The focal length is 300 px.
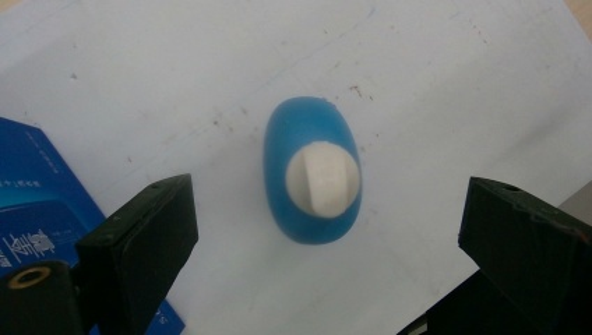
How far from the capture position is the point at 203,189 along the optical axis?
31.0cm

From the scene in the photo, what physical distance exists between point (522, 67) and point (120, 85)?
0.447 metres

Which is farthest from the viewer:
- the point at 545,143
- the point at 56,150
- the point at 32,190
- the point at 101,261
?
the point at 545,143

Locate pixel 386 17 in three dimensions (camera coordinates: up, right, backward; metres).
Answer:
(0.169, 0.101, -0.339)

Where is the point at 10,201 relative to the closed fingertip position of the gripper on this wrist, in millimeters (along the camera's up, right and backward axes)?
(-15, -203, -90)

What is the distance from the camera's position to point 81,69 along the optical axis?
30.7 cm

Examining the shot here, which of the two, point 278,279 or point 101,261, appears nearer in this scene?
point 101,261

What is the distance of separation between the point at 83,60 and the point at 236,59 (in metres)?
0.156

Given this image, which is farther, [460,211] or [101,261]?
[460,211]

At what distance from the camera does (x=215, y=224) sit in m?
0.310

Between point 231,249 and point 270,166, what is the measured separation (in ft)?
0.612

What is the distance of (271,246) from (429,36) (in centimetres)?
29.2

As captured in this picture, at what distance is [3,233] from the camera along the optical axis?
7.23 inches

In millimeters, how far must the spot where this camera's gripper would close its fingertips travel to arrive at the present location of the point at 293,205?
28

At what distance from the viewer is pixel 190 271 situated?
1.002 ft

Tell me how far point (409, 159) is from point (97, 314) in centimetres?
31.9

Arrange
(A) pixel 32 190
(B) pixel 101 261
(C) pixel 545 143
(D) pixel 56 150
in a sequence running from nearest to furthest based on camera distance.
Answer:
(B) pixel 101 261 → (A) pixel 32 190 → (D) pixel 56 150 → (C) pixel 545 143

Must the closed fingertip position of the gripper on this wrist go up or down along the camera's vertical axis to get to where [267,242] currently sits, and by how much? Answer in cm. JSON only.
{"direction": "down", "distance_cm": 6.9}

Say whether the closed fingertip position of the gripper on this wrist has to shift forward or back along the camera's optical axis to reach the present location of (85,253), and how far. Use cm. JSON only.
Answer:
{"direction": "back", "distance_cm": 5.3}

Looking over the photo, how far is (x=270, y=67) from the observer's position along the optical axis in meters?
0.323

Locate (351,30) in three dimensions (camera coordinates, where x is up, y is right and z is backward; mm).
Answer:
(153, 61, -334)

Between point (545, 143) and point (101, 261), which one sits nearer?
point (101, 261)

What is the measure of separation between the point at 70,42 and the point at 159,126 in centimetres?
12.6

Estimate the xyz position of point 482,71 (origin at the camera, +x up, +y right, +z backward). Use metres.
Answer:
(0.111, 0.214, -0.346)

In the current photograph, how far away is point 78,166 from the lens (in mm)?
301

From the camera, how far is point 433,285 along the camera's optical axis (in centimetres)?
32.8

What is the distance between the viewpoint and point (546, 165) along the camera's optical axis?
346 millimetres
